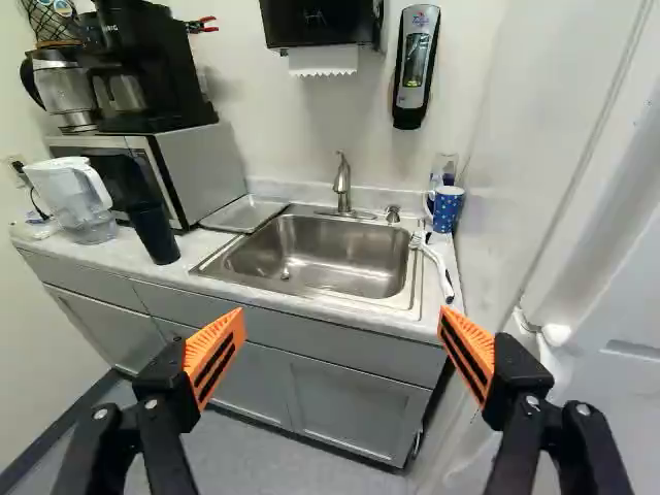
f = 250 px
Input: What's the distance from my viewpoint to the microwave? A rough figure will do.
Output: 81cm
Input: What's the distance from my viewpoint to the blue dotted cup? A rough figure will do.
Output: 77cm
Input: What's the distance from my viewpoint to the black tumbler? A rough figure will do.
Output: 61cm
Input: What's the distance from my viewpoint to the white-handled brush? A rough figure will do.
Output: 75cm
